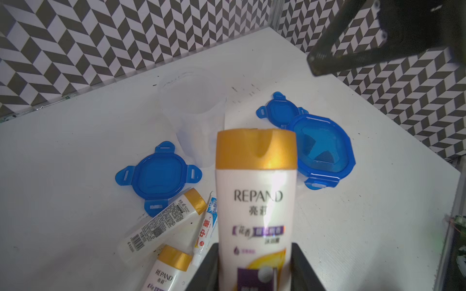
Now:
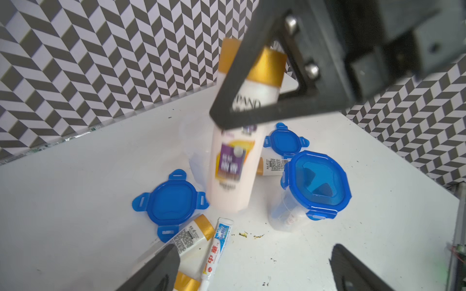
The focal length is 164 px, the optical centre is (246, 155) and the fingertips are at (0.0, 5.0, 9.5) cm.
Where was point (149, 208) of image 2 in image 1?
[135, 182]
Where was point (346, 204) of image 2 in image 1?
[350, 171]
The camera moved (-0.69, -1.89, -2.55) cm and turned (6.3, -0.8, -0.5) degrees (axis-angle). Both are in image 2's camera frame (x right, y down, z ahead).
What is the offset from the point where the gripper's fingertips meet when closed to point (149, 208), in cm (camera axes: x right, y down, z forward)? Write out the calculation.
In image 1: (135, 182)
Lens distortion: small
Corrected for the turn = (135, 182) rotated by (-6.3, 0.8, 0.5) degrees = (135, 200)
Disparity in x = 135 - 149 = -14 px
Pixels from centre = 135 - 246 = -111 px
Depth = (focal length × move right - pixels from centre × move ahead) / disparity = (164 × (-0.69) - (-111) × (-2.55)) / (-14) = (-113.16 - 283.05) / (-14) = -396.21 / (-14) = 28.3 cm
Right of the camera ≈ -17.0 cm
Down from the camera ≈ 8.6 cm
From the fingertips = (right, down, depth) - fingertips = (-17.0, 8.6, 28.3) - (0.0, 5.0, 9.5) = (-17.0, 3.6, 18.8) cm
Between the fingers? no
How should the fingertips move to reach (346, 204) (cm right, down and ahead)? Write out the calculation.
In image 1: (350, 171)
Lens distortion: small, but non-square pixels can throw off triangulation
Depth ≈ 19.7 cm
Right of the camera ≈ 11.9 cm
Down from the camera ≈ 5.4 cm
From the fingertips = (right, down, depth) - fingertips = (11.9, 5.4, 19.7) - (0.0, 5.0, 9.5) = (11.9, 0.4, 10.2) cm
Between the fingers? no
